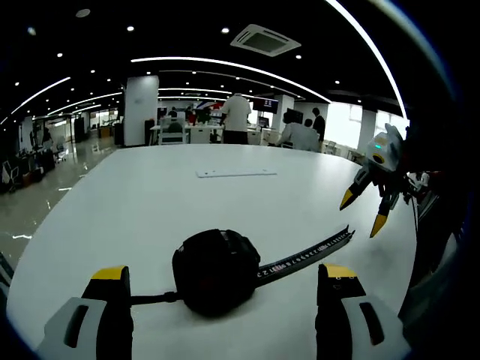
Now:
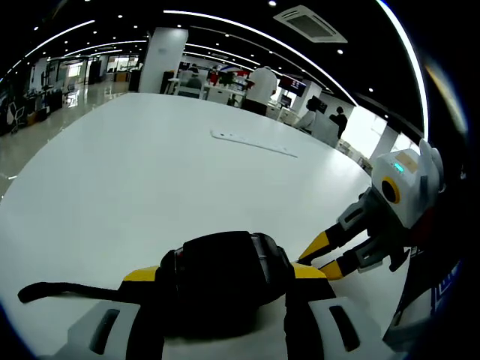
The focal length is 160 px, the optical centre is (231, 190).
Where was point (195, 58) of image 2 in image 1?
[170, 101]
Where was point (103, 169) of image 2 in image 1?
[119, 219]
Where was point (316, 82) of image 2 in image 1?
[287, 94]
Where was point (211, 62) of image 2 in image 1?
[187, 102]
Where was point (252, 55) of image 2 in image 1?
[222, 86]
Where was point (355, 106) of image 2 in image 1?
[329, 103]
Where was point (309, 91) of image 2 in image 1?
[282, 105]
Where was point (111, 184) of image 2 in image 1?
[128, 229]
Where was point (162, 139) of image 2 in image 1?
[159, 188]
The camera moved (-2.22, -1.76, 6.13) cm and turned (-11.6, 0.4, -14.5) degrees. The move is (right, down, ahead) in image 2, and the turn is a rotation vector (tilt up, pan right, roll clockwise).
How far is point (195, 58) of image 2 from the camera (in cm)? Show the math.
Match in image 1: (170, 101)
Lens distortion: too large to triangulate
Depth ≈ 467.2 cm
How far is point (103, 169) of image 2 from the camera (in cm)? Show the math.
Match in image 1: (119, 219)
Lens distortion: too large to triangulate
Depth ≈ 18.7 cm
